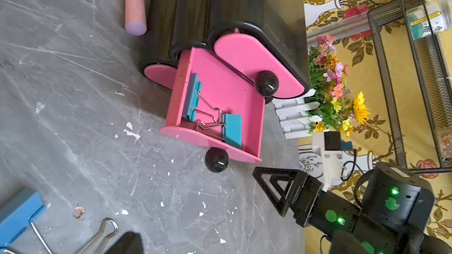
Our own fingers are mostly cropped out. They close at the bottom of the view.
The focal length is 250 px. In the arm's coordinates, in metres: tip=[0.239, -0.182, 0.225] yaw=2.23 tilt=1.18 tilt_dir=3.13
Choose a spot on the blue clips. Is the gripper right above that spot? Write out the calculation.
Blue clips: at (1, 228)
Going straight down, the gripper lands at: (22, 222)
Gap right in the picture ~ -0.015 m
Gap up in the picture ~ -0.003 m
Picture right, in the arm's axes = (cos(yaw), sin(yaw)) = (cos(2.23), sin(2.23)) = (-0.612, 0.790)
Picture up, in the arm's axes = (-sin(yaw), cos(yaw)) = (-0.790, -0.612)
Move = gap right * picture right + gap up * picture up = -0.015 * (-0.612, 0.790) + (-0.003) * (-0.790, -0.612) = (0.012, -0.010) m
Goal = tip + move = (0.239, -0.182) + (0.012, -0.010) = (0.251, -0.192) m
Distance to move = sqrt(0.012**2 + (-0.010)**2) = 0.016 m
Lined up (within 0.02 m)? 0.016 < 0.02, so yes
